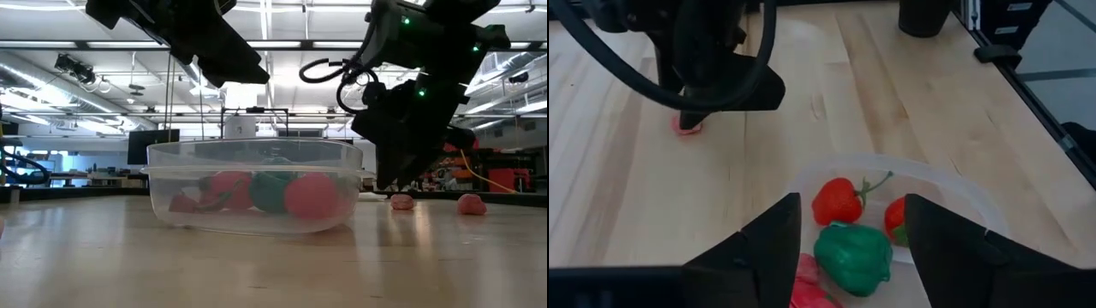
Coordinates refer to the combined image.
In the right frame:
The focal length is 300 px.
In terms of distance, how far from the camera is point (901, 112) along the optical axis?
35.4 centimetres

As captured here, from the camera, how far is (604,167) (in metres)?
0.299

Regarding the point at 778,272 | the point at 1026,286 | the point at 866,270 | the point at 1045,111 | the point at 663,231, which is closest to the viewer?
the point at 1026,286

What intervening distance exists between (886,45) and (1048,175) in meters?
0.270

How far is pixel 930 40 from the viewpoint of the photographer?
453mm

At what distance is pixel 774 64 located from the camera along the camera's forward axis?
405 mm

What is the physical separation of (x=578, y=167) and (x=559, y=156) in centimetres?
3.1

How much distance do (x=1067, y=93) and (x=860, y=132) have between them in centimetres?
184.1

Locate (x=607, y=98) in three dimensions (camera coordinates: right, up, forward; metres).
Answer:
(-0.264, 0.068, 0.362)

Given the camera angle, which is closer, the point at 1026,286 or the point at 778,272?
the point at 1026,286

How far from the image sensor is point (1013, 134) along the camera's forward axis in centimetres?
33.4

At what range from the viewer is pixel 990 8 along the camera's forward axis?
54.7 centimetres

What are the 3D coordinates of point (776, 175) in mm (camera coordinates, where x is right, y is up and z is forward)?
(-46, -21, 296)

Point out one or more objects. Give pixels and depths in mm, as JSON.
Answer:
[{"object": "green pepper", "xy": [850, 256], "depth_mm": 194}]

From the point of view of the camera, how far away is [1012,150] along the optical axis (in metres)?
0.320

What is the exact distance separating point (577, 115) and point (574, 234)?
0.159 m

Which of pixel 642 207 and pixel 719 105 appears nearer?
pixel 719 105

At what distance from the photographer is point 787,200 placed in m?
0.099
